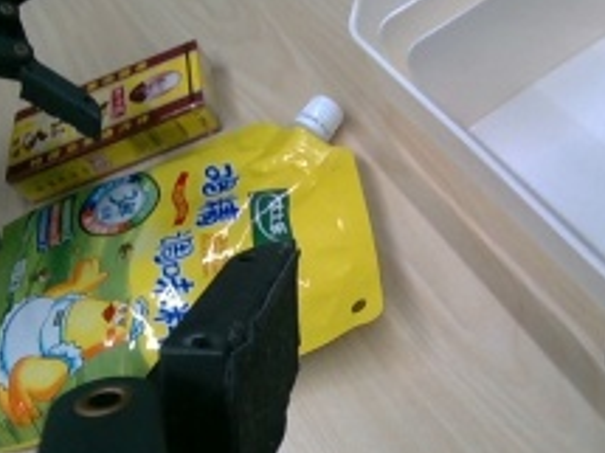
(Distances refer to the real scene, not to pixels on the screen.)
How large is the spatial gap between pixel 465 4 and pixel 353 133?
89 millimetres

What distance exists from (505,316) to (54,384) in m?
0.193

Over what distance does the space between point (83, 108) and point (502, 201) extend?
0.198 m

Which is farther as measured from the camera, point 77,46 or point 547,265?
point 77,46

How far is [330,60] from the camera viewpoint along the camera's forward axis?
363 mm

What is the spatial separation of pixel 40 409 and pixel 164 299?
0.069 m

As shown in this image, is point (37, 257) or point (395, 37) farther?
point (37, 257)

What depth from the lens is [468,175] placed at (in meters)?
0.272

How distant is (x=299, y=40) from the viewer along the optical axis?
0.384 m

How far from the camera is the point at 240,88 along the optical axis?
1.242ft

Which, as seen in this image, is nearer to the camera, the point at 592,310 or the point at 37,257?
the point at 592,310

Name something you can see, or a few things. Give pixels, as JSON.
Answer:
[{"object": "small yellow-and-red box", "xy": [113, 113]}]

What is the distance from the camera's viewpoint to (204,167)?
1.083 feet

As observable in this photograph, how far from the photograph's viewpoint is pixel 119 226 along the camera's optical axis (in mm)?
320

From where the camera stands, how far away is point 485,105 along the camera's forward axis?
0.943 ft

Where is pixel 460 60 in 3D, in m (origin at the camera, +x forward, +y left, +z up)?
(0.262, -0.069, 0.073)

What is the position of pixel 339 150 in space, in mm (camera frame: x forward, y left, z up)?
(304, -19, 37)

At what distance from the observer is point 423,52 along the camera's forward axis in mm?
252
